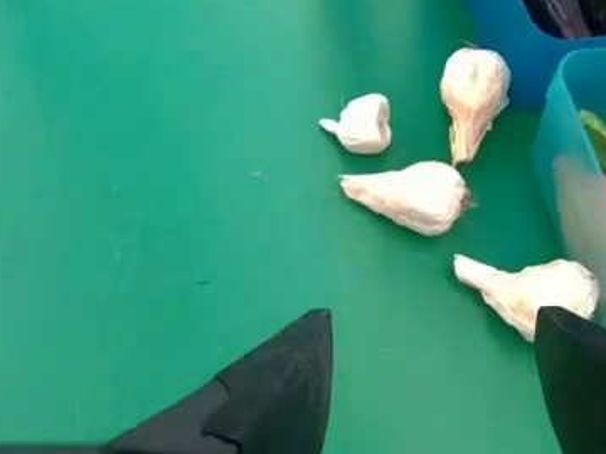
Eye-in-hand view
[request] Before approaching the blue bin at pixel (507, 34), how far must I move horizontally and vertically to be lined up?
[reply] 6.5 cm right, 5.9 cm up
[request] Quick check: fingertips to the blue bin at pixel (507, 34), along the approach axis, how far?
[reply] about 24.2 cm
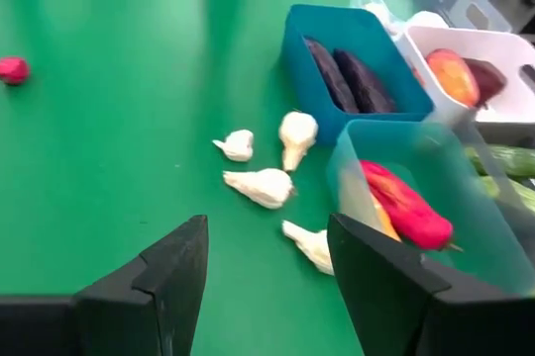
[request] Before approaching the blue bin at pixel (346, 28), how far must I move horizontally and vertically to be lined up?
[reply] 14.6 cm right, 9.5 cm up
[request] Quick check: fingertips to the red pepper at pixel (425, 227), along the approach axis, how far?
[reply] about 17.2 cm
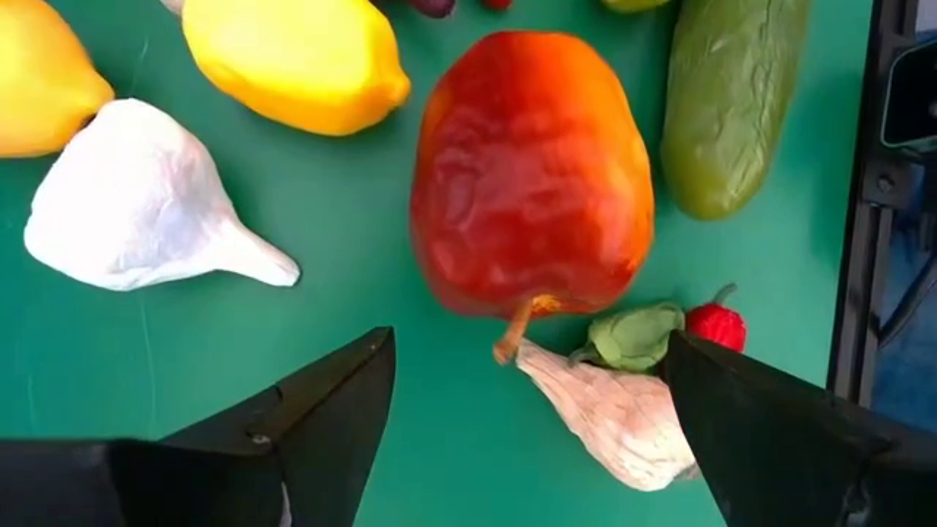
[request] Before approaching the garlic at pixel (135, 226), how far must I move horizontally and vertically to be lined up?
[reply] 10.0 cm left, 2.3 cm up
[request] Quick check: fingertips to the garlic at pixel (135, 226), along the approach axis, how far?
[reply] about 2.4 cm
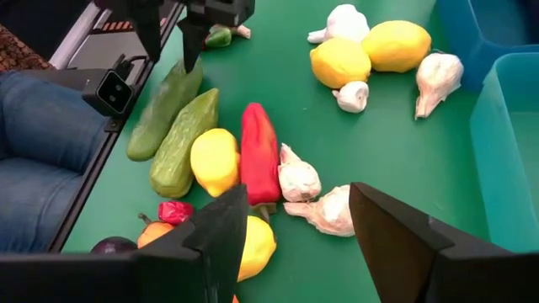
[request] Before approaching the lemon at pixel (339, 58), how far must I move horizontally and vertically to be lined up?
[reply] 6.3 cm right, 4.7 cm up
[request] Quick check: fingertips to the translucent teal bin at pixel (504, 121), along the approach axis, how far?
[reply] about 9.5 cm
